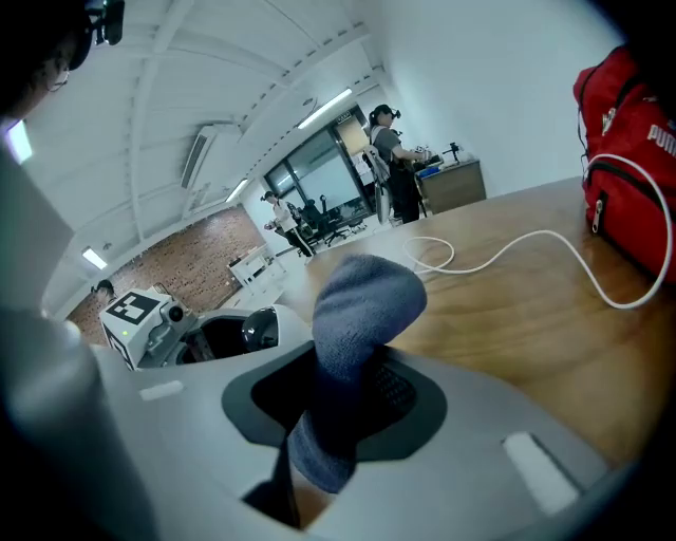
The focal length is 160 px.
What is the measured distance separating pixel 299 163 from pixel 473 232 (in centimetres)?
502.0

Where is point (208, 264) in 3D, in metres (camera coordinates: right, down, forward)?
(-3.794, -0.027, 3.910)

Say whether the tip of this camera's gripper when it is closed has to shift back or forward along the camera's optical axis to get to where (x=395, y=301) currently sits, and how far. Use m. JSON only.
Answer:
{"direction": "back", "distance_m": 0.026}

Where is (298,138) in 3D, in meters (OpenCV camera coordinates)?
(-1.079, -3.377, 3.544)

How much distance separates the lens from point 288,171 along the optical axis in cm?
427.9

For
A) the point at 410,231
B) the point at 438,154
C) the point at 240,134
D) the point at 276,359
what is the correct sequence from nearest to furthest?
the point at 276,359
the point at 410,231
the point at 438,154
the point at 240,134

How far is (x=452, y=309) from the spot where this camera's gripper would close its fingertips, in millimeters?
156

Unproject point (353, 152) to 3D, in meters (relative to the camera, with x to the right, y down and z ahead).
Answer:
(0.361, -2.838, 3.526)

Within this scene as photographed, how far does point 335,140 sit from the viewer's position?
11.312 ft

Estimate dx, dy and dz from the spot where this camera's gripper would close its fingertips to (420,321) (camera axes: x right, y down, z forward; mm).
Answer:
(107, 16, 71)

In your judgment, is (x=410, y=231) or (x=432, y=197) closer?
(x=410, y=231)

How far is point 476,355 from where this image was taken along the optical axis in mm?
110

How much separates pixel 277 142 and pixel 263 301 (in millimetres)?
3858

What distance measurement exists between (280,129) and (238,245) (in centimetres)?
367.8

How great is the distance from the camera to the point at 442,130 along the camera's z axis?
1.21m

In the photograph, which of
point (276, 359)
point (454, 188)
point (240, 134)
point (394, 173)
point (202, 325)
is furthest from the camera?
point (240, 134)

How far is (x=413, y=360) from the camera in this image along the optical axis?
7.1 centimetres

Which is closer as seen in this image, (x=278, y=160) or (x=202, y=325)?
(x=202, y=325)

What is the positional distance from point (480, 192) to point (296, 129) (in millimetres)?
4080

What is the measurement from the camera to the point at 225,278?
423.4 centimetres

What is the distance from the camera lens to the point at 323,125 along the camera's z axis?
10.786 feet

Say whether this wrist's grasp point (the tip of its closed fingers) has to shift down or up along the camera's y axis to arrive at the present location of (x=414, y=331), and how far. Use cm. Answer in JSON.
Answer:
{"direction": "down", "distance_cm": 2.5}

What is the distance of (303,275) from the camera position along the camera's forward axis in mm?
520

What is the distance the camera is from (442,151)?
1527 millimetres

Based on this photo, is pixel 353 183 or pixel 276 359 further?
pixel 353 183

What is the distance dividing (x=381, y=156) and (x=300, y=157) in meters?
3.73

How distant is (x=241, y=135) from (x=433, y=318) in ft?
11.48
